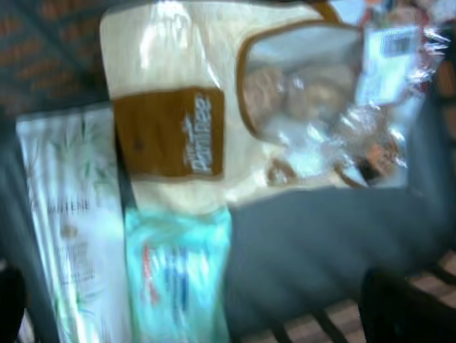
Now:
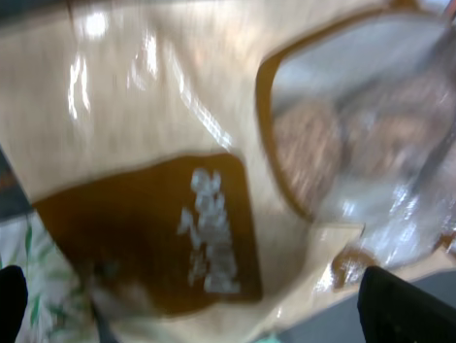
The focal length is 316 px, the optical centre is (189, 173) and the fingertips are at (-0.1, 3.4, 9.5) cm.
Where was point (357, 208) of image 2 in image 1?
[285, 135]
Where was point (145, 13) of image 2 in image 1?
[187, 5]
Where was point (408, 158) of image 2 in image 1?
[323, 112]
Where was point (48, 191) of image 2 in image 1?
[120, 96]
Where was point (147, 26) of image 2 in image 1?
[187, 13]
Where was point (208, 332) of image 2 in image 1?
[188, 197]
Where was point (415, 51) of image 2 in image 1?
[336, 48]
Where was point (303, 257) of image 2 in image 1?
[250, 160]
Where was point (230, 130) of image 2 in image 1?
[220, 77]
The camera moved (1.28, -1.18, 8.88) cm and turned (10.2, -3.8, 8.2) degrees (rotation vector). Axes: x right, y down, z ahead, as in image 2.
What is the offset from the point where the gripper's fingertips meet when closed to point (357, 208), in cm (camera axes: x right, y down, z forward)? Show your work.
In image 1: (285, 135)
Lens distortion: small
Without the rotation = (285, 135) rotated by (-10.2, 3.8, -8.2) degrees = (305, 176)
Parallax in x = 305 - 357 = -52 px
Pixels from centre = 305 - 189 = 116 px
Depth = (focal length * move right - pixels from centre * move ahead) / parallax = (316 * 1.28 - 116 * 8.88) / (-52) = (404.48 - 1030.08) / (-52) = -625.6 / (-52) = 12.0 cm
Right of the camera = (x - centre x) * depth / focal length = (357 - 189) * 12.0 / 316 = 6.4 cm
Down from the camera = (y - centre y) * depth / focal length = (208 - 173) * 12.0 / 316 = 1.3 cm
From the fingertips = (right, down, depth) - fingertips = (6.4, 1.3, 12.0) - (-0.1, 3.4, 9.5) = (6.5, -2.1, 2.5) cm
Between the fingers? no
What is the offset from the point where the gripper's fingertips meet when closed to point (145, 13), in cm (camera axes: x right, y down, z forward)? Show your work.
In image 1: (187, 5)
Lens distortion: small
Without the rotation = (187, 5) rotated by (-10.2, 3.8, -8.2) degrees = (189, 72)
Parallax in y = 72 - 13 = 59 px
Pixels from centre = 72 - 173 = -101 px
Depth = (focal length * move down - pixels from centre * move ahead) / parallax = (316 * (-1.18) - (-101) * 8.88) / 59 = (-372.88 - (-896.88)) / 59 = 524 / 59 = 8.9 cm
Right of the camera = (x - centre x) * depth / focal length = (145 - 189) * 8.9 / 316 = -1.2 cm
Down from the camera = (y - centre y) * depth / focal length = (13 - 173) * 8.9 / 316 = -4.5 cm
From the fingertips = (right, down, depth) - fingertips = (-1.2, -4.5, 8.9) - (-0.1, 3.4, 9.5) = (-1.1, -7.9, -0.6) cm
Between the fingers? no
